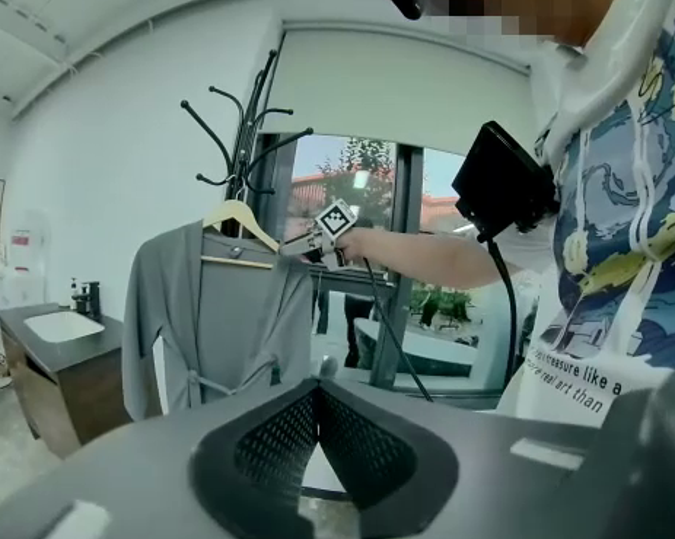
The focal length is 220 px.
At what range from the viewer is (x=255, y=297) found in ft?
1.696

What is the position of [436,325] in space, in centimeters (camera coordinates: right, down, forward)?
(55.9, 31.1, 116.9)

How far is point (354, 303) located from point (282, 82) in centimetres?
121.6

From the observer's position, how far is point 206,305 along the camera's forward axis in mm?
482

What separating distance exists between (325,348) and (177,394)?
0.762 meters

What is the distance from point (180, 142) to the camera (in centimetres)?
77.3

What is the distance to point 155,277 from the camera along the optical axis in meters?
0.422

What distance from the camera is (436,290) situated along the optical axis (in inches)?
46.06

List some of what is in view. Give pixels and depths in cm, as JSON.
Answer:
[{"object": "robe", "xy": [209, 321], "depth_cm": 48.4}]

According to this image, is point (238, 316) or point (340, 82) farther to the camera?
point (340, 82)

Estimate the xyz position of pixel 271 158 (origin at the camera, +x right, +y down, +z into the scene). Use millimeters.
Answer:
(-327, -575, 1028)

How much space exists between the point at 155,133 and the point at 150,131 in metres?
0.042

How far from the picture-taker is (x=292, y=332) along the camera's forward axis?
0.552 meters

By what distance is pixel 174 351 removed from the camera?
428mm

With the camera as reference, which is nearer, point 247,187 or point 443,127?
point 247,187

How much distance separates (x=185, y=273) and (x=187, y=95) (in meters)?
0.996

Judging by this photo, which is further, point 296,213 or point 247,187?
point 296,213

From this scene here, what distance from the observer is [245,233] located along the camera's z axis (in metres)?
0.537
